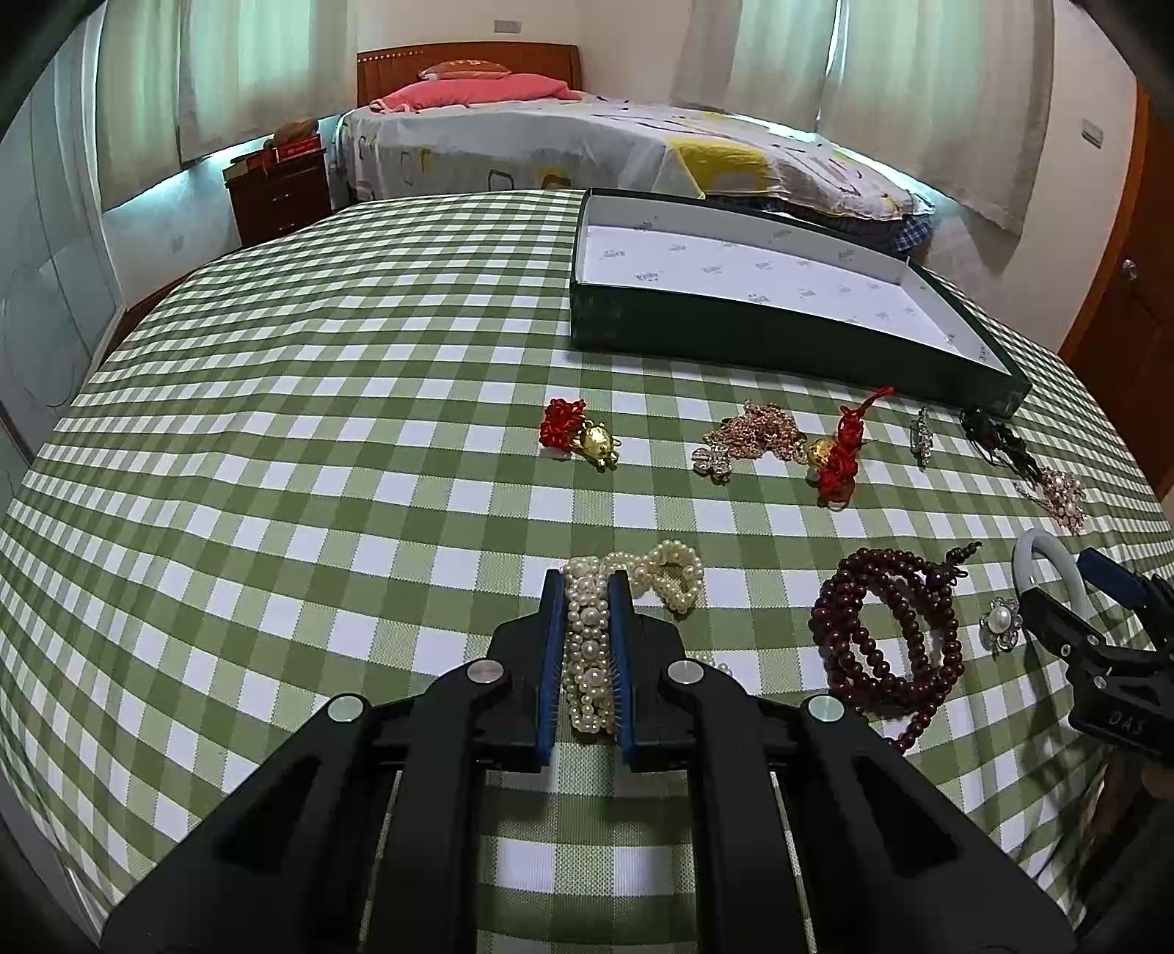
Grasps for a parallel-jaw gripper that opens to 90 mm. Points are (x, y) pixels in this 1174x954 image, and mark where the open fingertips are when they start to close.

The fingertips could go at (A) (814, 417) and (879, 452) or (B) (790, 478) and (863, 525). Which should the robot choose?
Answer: A

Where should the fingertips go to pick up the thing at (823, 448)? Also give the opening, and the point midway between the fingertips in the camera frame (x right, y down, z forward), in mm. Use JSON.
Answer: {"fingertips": [[788, 423], [895, 472]], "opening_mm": 56, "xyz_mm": [111, -11, 175]}

